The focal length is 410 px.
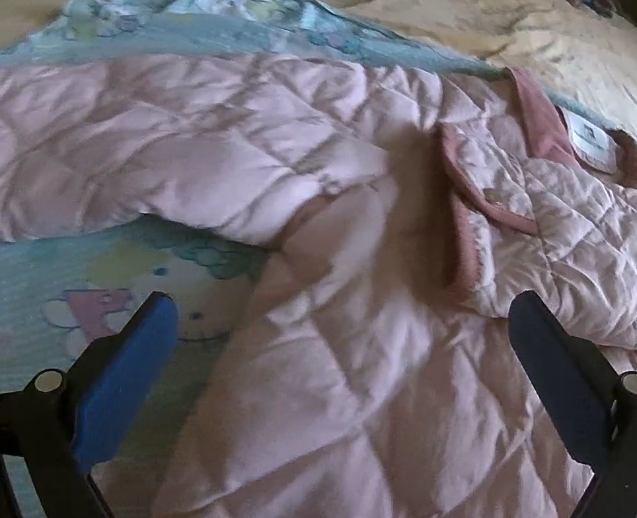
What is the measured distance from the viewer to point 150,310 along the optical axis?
0.10 m

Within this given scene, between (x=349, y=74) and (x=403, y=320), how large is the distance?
20.1 centimetres

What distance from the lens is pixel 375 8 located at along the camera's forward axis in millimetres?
474

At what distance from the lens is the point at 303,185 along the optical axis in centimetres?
23.4

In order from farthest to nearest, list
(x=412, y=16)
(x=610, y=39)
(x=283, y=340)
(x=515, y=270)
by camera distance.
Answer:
(x=610, y=39), (x=412, y=16), (x=515, y=270), (x=283, y=340)

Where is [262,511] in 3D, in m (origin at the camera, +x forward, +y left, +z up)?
(0.148, 0.025, -0.109)

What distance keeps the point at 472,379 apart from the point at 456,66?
13.06 inches

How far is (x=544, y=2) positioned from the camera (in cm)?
78.0

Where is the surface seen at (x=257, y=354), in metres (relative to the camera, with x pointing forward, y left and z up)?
(0.185, 0.028, -0.045)

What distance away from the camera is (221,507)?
14.5 centimetres

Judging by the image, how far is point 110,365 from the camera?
0.08 m

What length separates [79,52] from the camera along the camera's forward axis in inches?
11.96

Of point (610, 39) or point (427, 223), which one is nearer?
point (427, 223)

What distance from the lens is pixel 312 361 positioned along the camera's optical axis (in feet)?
0.63

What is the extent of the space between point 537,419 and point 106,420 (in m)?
0.22

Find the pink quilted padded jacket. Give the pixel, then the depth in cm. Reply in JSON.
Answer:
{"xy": [341, 360], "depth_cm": 19.6}

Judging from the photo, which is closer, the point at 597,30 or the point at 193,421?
the point at 193,421

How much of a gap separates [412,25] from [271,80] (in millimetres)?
299
